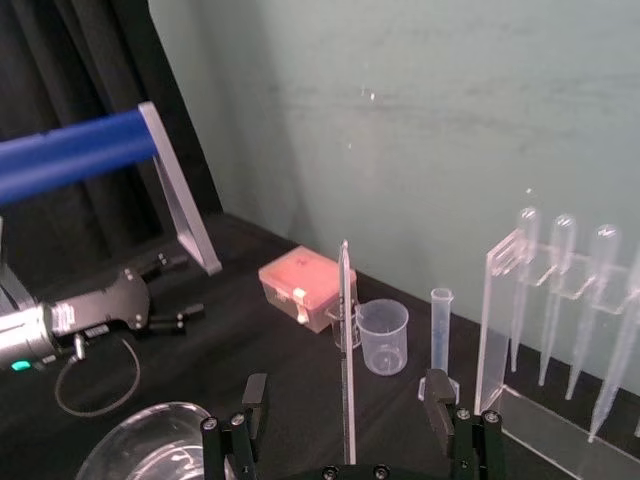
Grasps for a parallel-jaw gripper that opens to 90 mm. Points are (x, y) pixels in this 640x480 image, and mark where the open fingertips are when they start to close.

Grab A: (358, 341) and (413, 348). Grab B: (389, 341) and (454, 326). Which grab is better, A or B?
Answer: A

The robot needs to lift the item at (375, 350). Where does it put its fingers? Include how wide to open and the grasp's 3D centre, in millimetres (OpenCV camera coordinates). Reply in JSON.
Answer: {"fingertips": [[346, 350], [425, 348]], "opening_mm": 84, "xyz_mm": [65, 110, 420]}

